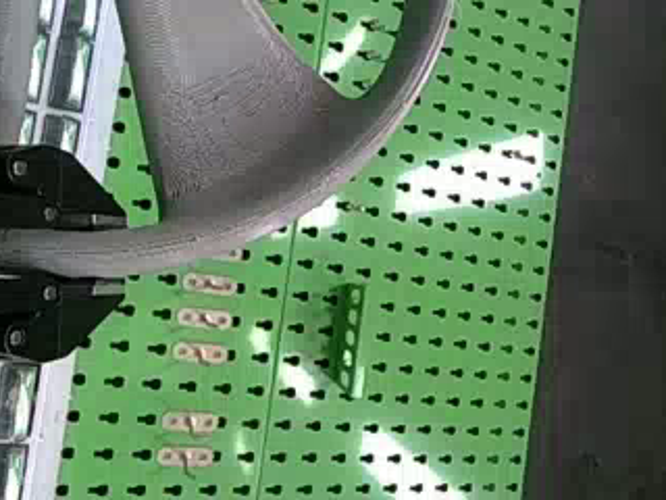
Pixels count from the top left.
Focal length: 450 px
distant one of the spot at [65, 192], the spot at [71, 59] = spot at [71, 59]
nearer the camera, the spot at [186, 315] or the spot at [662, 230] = spot at [186, 315]
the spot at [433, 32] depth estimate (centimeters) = 16.6
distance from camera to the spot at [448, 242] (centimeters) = 78.2
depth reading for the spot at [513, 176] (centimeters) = 83.0
